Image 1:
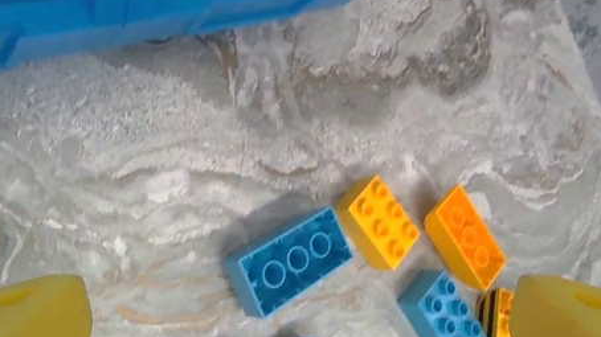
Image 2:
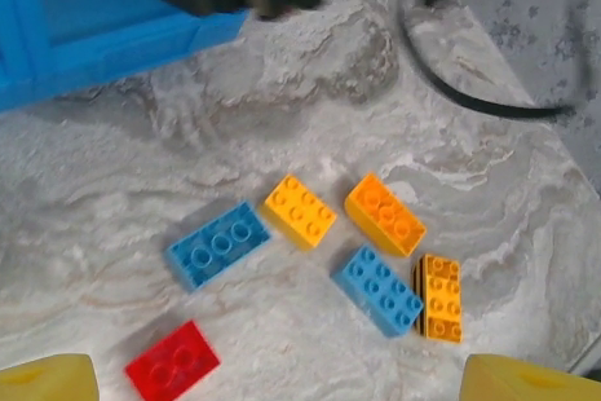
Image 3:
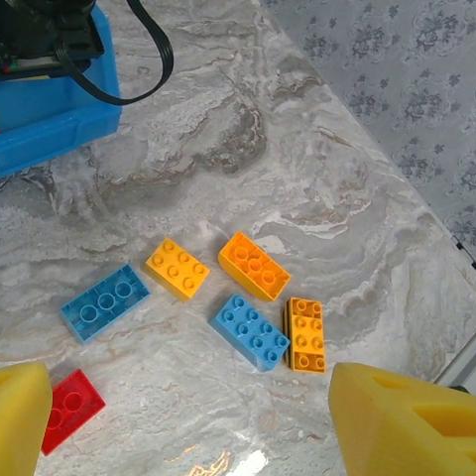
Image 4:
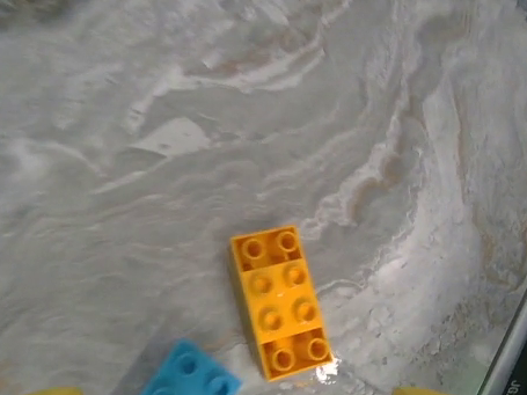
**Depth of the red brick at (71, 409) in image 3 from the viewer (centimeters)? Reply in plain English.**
It's about 26.1 centimetres away.

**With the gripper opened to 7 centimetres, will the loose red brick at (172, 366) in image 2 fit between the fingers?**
Yes.

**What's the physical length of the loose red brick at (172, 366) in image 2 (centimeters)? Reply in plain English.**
Best guess, 4.6 centimetres.

